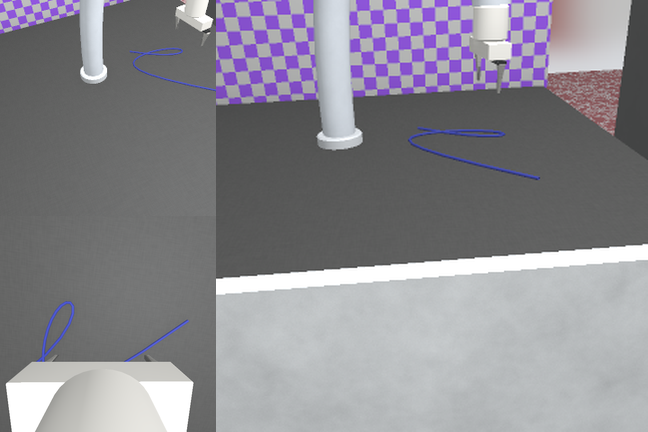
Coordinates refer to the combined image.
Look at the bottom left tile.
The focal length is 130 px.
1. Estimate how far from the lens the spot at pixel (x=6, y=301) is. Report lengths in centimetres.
Somewhere near 25.2 centimetres.
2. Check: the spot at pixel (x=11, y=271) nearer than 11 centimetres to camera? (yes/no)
no
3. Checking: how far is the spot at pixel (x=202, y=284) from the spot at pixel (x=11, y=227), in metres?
Around 0.370 metres.
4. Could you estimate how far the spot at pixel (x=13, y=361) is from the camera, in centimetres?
The camera is 27.6 centimetres from the spot at pixel (x=13, y=361).
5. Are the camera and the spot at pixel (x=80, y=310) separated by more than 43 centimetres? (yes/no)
no
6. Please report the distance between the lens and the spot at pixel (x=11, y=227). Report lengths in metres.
It's roughly 0.227 metres from the lens.
